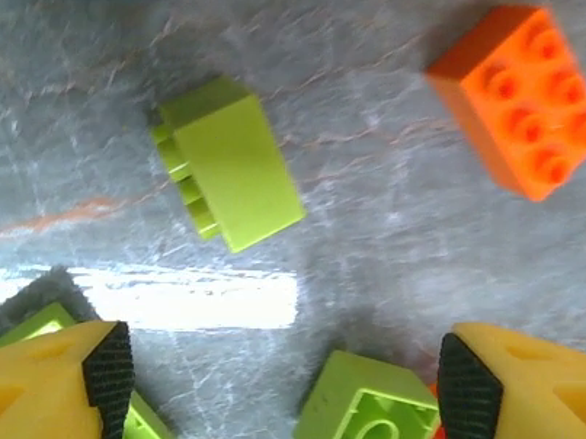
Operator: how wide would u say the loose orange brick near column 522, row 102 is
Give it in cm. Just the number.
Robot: 3.7
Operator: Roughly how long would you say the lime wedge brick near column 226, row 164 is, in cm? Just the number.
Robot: 3.9
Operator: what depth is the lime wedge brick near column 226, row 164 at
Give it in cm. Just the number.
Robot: 12.2
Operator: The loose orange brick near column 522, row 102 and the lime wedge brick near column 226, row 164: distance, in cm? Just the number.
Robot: 8.8
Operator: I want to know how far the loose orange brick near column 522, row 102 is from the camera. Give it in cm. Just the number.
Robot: 15.7
